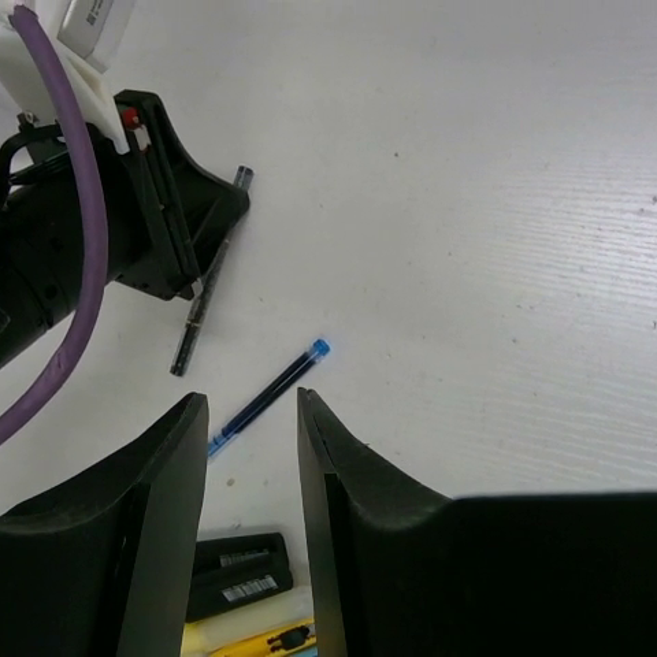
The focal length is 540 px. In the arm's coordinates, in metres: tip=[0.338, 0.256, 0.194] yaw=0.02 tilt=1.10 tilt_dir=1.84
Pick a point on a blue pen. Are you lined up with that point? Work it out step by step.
Blue pen: pixel (315, 355)
Where the gripper would land if lowered vertically: (396, 410)
Gap right in the image ≈ -0.045 m
Gap up in the image ≈ 0.033 m
Image right, in the arm's axes = (cos(yaw), sin(yaw)) = (cos(0.02), sin(0.02)) = (1.000, 0.020)
Image up, in the arm's axes = (-sin(yaw), cos(yaw)) = (-0.020, 1.000)
Move = gap right × image right + gap up × image up = -0.045 × (1.000, 0.020) + 0.033 × (-0.020, 1.000) = (-0.046, 0.032) m
New position = tip + move = (0.338, 0.256) + (-0.046, 0.032) = (0.292, 0.288) m
Length of the move = √((-0.046)² + 0.032²) = 0.056 m
Lined up (within 0.02 m)? 0.056 ≥ 0.02, so no
